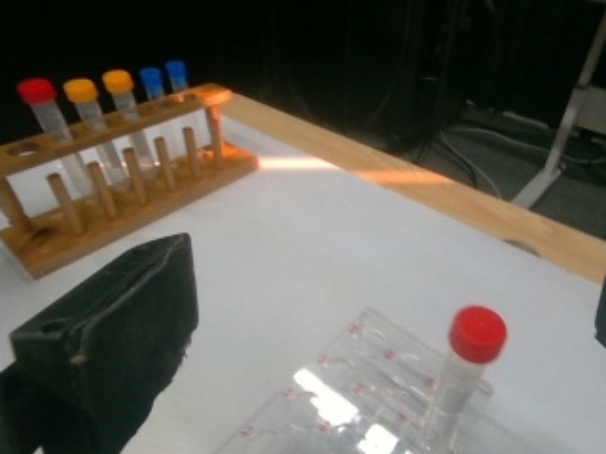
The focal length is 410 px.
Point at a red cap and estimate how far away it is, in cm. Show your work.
Position in the image: (478, 333)
Endpoints: (468, 361), (486, 308)
Apparent size = √((486 − 468)² + (361 − 308)²) = 56 px
True size ≈ 2.1 cm
Depth = focal length × true size ÷ apparent size = 410 × 2.1 ÷ 56 = 15.4 cm
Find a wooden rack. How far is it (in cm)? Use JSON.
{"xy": [53, 237], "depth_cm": 35.1}
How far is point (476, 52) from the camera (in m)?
1.839
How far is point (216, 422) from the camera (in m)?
0.249
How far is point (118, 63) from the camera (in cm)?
110.5
